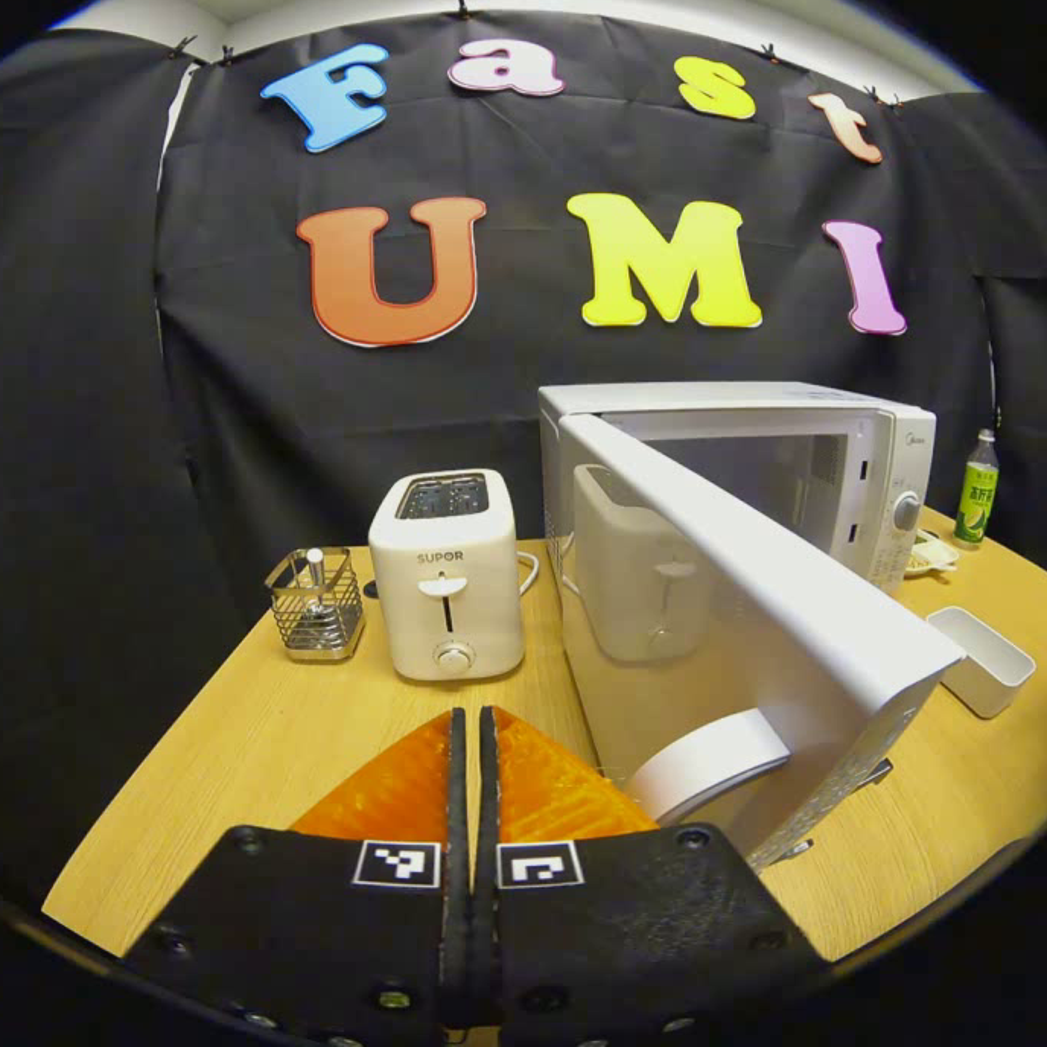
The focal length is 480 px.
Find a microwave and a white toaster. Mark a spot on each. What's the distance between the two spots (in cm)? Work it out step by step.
Microwave: at (676, 618), depth ~ 15.8 cm
White toaster: at (446, 524), depth ~ 37.1 cm
Difference in the image plane ~ 10.2 cm
Depth difference = 37.1 - 15.8 = 21.3 cm
Total distance = sqrt(difference in the image plane**2 + depth difference**2) = sqrt(10.2**2 + 21.3**2) = 23.6 cm
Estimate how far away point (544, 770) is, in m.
0.097
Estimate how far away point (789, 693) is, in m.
0.089
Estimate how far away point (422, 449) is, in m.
0.736
